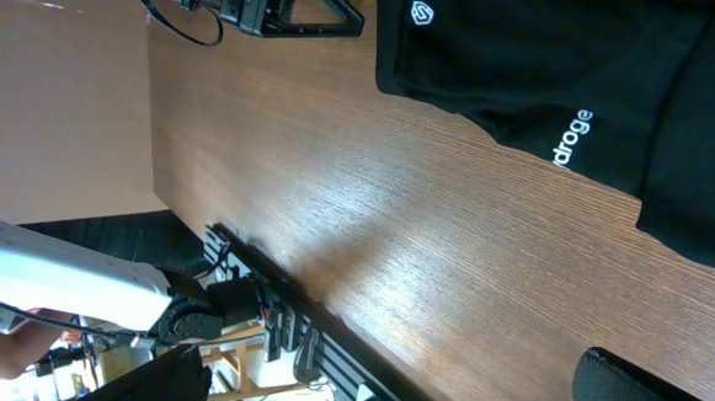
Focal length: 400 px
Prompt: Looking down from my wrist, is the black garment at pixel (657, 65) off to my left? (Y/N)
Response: N

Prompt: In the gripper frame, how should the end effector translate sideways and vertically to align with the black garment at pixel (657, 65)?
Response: right 140 mm, up 59 mm

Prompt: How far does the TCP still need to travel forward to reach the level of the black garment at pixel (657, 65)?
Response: 153 mm

